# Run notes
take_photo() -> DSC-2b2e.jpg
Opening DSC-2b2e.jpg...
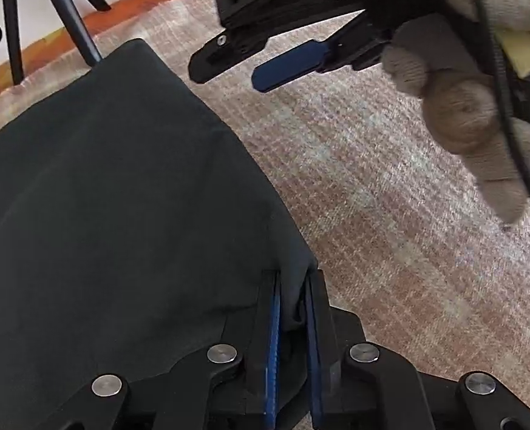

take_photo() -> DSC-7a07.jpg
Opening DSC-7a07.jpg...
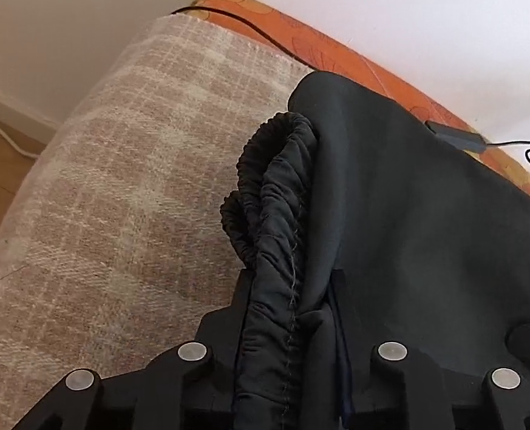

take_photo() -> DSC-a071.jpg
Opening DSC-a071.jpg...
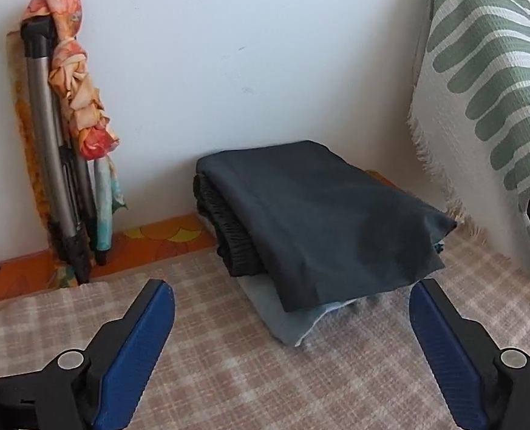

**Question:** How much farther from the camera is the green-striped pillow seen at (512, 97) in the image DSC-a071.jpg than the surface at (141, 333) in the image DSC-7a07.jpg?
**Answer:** 317 mm

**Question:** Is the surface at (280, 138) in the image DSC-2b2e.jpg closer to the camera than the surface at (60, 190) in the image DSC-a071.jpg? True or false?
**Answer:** true

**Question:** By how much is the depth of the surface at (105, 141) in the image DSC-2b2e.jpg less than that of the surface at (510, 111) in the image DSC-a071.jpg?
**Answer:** 232 mm

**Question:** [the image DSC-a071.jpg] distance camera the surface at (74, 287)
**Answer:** 391 mm

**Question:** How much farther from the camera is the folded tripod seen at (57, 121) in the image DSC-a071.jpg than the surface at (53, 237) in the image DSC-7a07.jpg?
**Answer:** 193 mm

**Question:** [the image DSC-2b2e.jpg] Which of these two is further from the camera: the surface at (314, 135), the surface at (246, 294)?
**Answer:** the surface at (314, 135)

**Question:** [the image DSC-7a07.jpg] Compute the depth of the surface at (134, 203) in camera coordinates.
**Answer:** 148 mm

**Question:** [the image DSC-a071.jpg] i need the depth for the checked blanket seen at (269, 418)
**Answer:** 302 mm

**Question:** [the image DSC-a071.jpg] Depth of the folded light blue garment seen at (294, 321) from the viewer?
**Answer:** 345 mm

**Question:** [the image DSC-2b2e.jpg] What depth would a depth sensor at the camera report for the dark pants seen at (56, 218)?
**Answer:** 192 mm

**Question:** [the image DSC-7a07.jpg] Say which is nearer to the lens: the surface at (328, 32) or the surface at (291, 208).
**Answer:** the surface at (291, 208)

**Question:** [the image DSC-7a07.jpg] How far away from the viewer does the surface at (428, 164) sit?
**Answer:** 156 mm

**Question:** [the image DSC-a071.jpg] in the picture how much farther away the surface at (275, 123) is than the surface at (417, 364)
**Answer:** 183 mm

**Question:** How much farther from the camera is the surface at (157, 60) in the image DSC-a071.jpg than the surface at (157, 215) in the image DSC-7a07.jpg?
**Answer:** 250 mm

